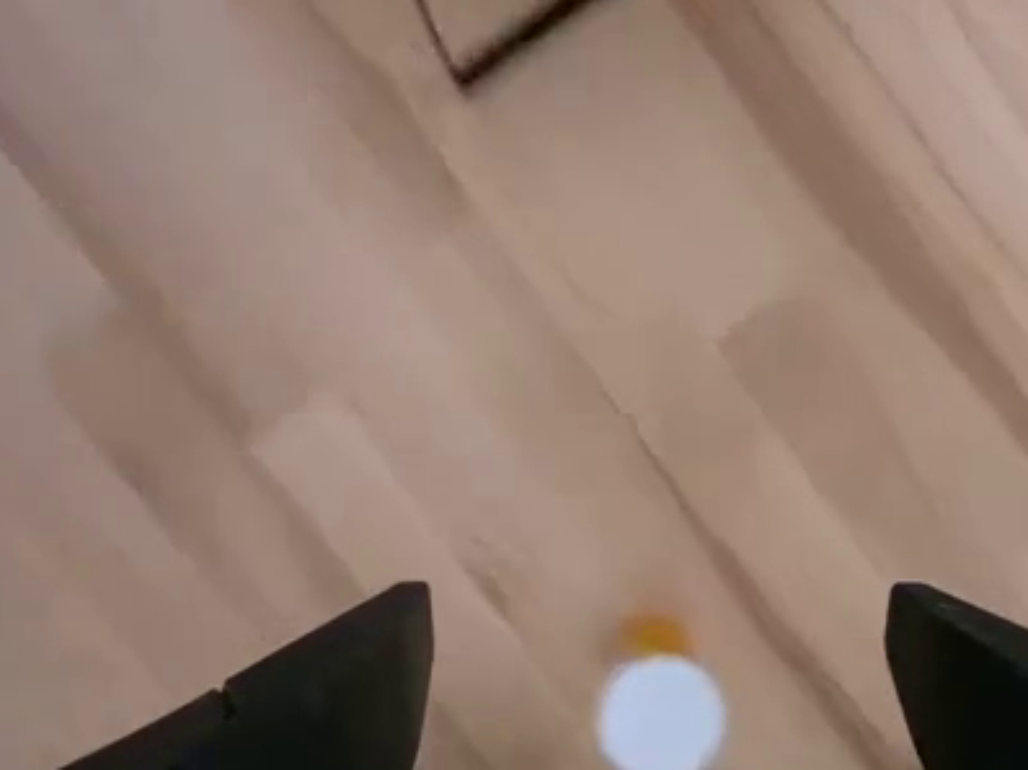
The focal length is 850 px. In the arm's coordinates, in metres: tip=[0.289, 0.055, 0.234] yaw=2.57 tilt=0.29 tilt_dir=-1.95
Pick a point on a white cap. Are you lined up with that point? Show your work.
White cap: pixel (662, 719)
Going straight down, the gripper lands at: (651, 471)
Offset right in the image ≈ 0.004 m
Offset up in the image ≈ -0.082 m
Image right, in the arm's axes = (cos(yaw), sin(yaw)) = (cos(2.57), sin(2.57)) = (-0.841, 0.541)
Image up, in the arm's axes = (-sin(yaw), cos(yaw)) = (-0.541, -0.841)
Move = offset right · image right + offset up · image up = 0.004 · (-0.841, 0.541) + (-0.082) · (-0.541, -0.841) = (0.041, 0.071) m
Target = tip + move = (0.289, 0.055) + (0.041, 0.071) = (0.330, 0.126) m
Distance to move = √(0.041² + 0.071²) = 0.082 m
Lined up (within 0.02 m)? 0.082 ≥ 0.02, so no
